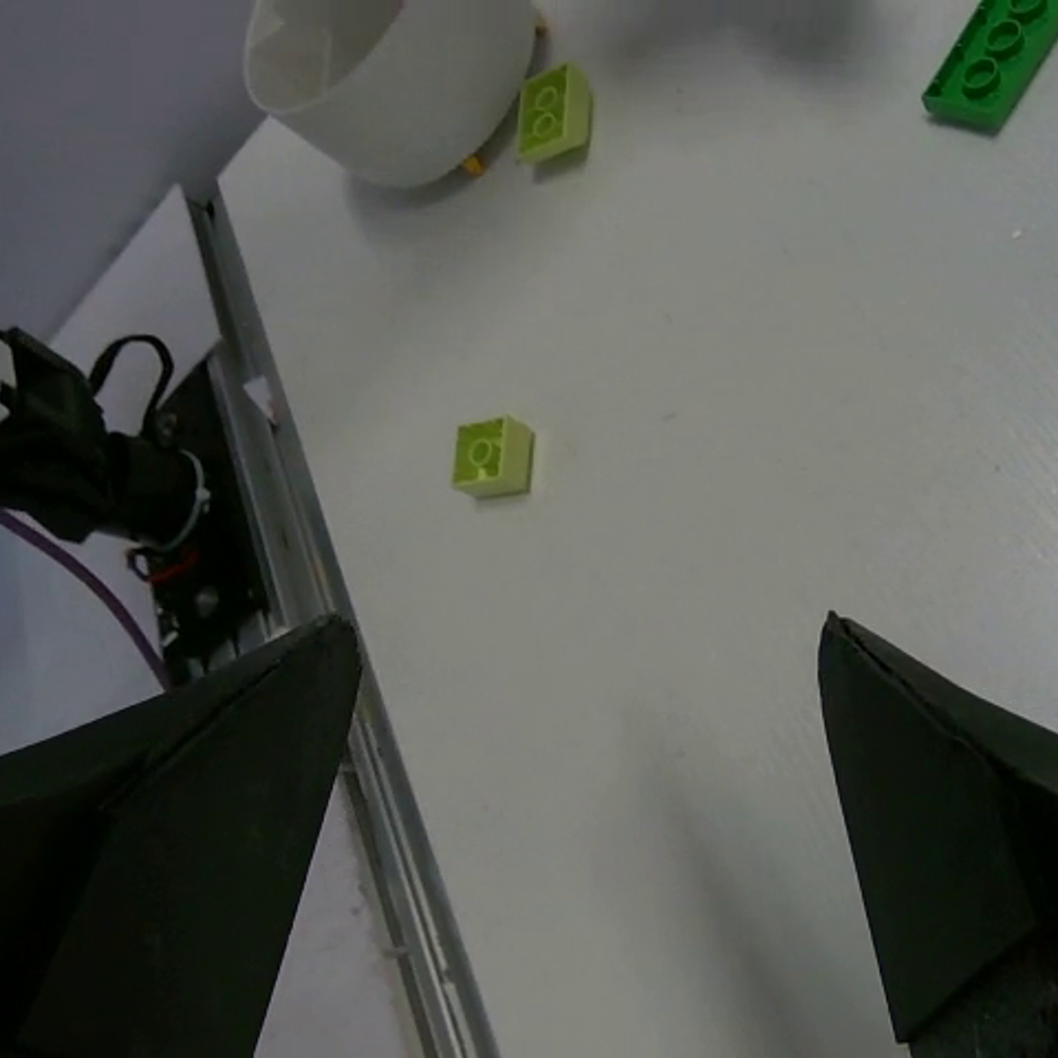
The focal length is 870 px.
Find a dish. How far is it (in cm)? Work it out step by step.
Position in the image: (393, 89)
Opposite edges: (250, 94), (516, 94)
Size in pixels = 516 - 250 = 266 px
Real size ≈ 14.2 cm
Distance from the camera = focal length × real size / size in pixels = 870 × 14.2 / 266 = 46.4 cm
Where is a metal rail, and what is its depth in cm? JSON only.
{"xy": [294, 596], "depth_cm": 50.4}
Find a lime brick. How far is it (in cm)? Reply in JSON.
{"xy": [554, 111], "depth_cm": 44.3}
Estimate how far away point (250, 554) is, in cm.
51.9
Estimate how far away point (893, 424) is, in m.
0.327
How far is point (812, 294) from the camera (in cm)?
35.9
